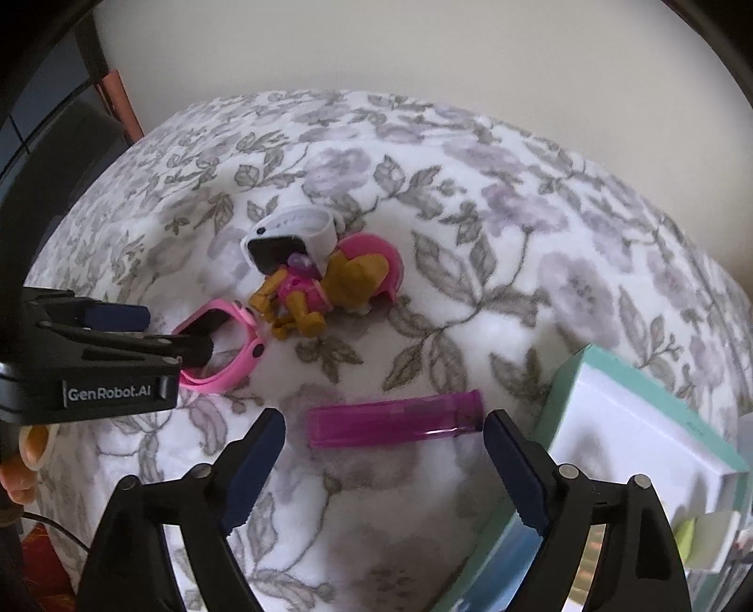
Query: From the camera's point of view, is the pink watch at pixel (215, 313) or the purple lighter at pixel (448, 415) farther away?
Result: Probably the pink watch.
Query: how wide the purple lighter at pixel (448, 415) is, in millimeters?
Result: 19 mm wide.
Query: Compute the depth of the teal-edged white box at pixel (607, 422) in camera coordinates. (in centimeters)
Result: It's roughly 11.5 cm from the lens.
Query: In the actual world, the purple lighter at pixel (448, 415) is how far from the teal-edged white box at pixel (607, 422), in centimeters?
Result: 9.3 cm
